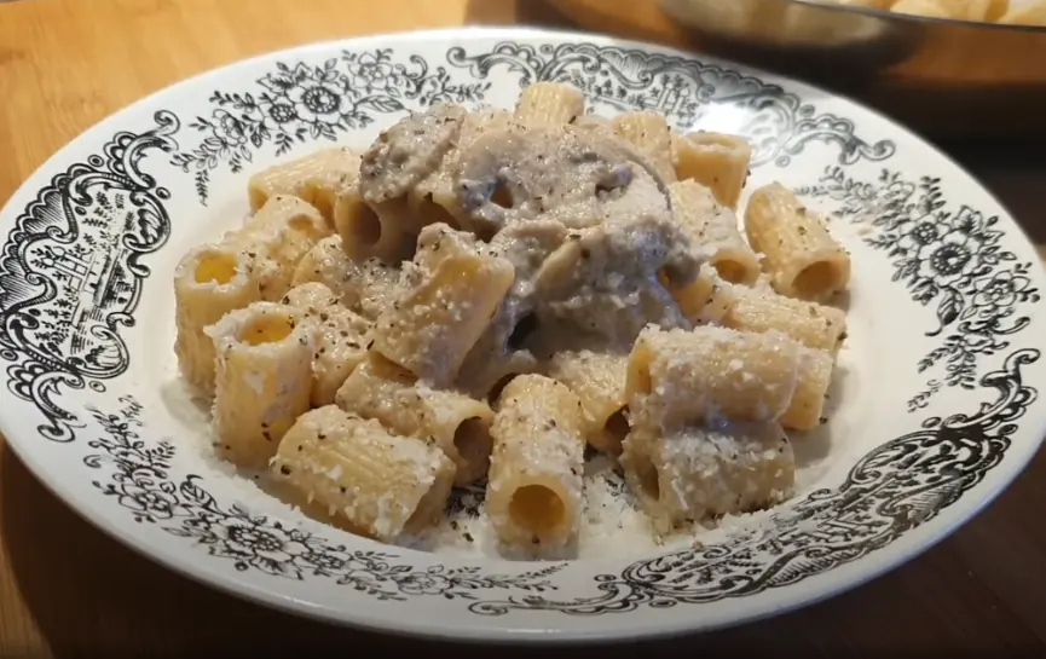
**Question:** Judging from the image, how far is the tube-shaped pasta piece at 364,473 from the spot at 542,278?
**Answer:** 7.0 cm.

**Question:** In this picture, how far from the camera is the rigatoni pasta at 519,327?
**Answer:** 40.3 cm.

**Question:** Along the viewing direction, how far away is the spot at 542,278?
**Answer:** 39.2 cm.

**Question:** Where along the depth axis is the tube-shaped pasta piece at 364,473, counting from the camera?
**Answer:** 35.6 cm.

